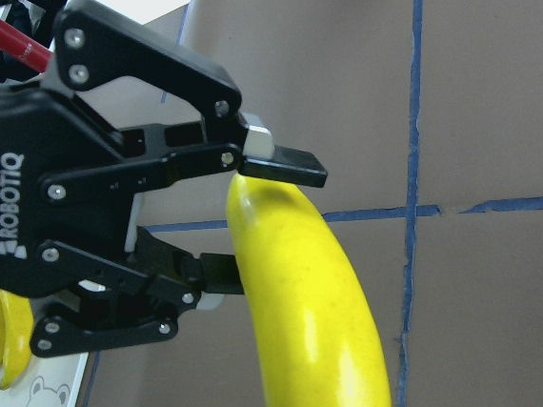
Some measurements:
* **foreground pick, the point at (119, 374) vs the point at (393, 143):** point at (393, 143)
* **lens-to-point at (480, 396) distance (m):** 0.307
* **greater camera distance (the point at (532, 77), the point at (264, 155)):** point at (532, 77)
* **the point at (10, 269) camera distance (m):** 0.157
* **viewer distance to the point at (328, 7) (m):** 0.540
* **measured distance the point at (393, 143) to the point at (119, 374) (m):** 0.412
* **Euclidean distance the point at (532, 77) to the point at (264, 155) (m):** 0.312
